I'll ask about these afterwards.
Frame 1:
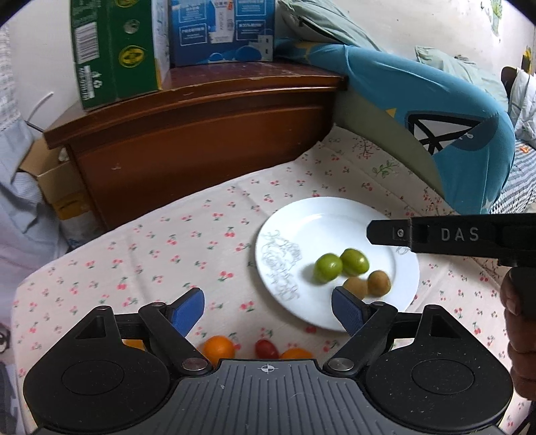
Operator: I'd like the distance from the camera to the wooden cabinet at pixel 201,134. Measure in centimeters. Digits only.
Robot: 35.4
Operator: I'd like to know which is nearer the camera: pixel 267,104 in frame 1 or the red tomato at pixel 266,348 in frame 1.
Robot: red tomato at pixel 266,348 in frame 1
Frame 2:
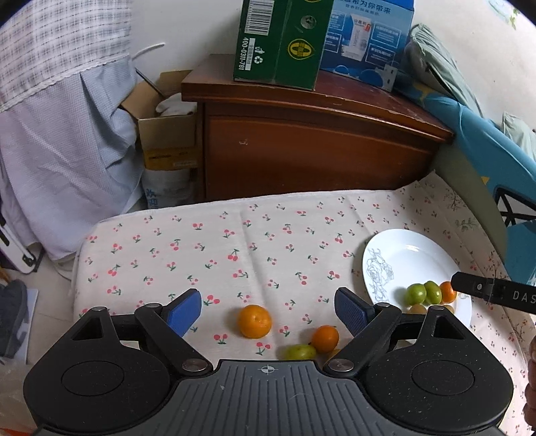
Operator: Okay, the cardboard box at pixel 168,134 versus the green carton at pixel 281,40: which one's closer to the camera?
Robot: green carton
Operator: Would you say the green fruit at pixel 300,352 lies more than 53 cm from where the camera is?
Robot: no
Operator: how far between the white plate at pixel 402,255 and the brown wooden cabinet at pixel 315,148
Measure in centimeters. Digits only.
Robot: 22.4
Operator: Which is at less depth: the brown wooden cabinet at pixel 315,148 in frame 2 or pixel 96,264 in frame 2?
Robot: pixel 96,264 in frame 2
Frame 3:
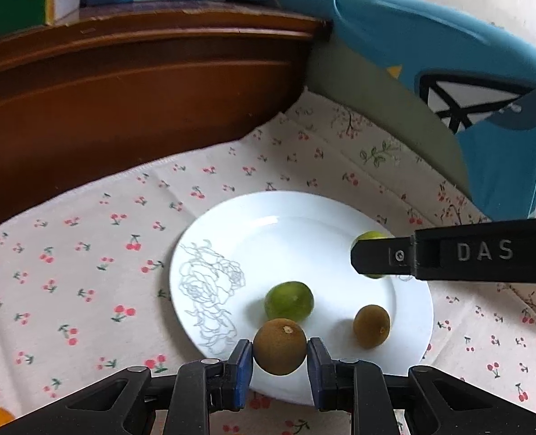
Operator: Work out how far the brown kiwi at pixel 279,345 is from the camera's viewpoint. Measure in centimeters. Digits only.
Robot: 13.3
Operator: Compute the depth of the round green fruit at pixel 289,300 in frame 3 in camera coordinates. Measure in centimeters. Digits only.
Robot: 21.2
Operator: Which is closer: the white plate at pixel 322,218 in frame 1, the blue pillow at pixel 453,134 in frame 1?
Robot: blue pillow
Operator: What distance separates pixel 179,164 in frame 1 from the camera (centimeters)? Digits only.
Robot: 37.4
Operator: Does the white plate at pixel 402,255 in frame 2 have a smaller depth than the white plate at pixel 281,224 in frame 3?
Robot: no
